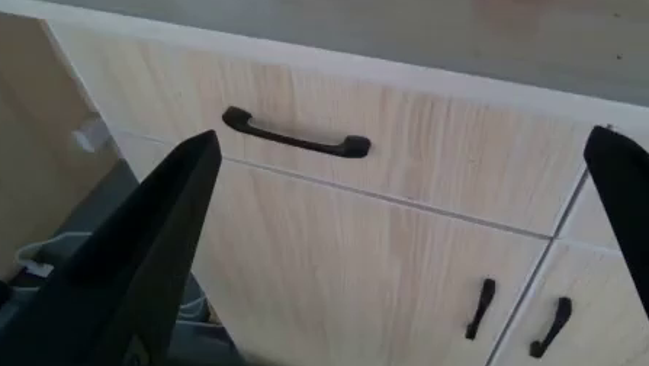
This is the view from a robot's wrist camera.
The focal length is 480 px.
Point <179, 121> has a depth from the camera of 46 cm.
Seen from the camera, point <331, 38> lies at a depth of 34 cm.
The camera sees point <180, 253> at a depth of 10 cm.
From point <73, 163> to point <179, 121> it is 116 cm.
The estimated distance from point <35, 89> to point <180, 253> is 141 cm.
